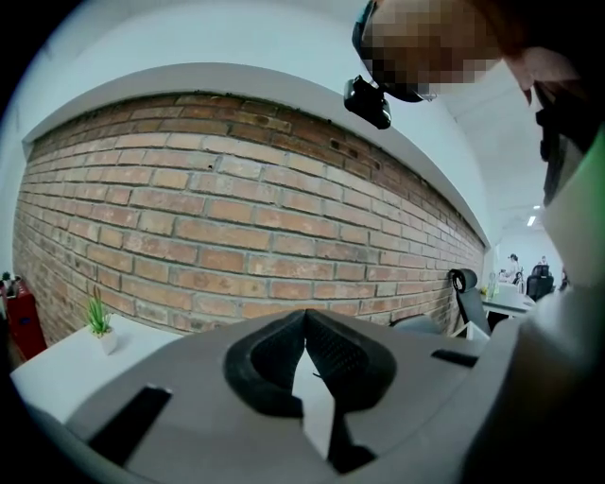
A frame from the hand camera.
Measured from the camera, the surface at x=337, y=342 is 7 centimeters away.
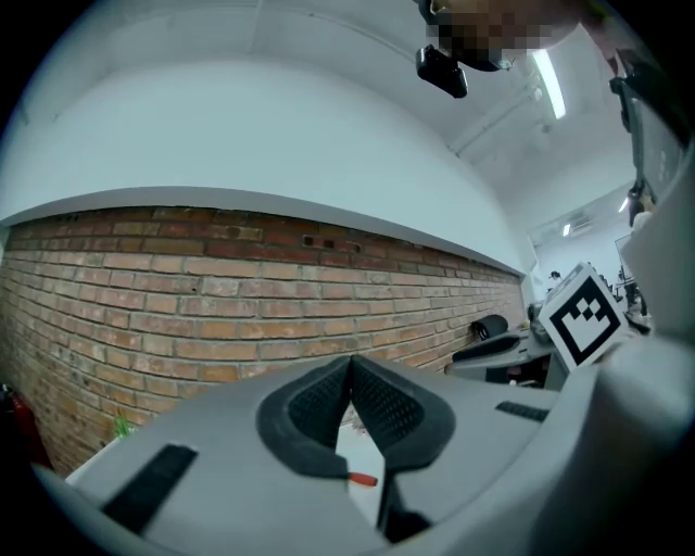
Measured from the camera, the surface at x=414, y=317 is 66 centimeters away.
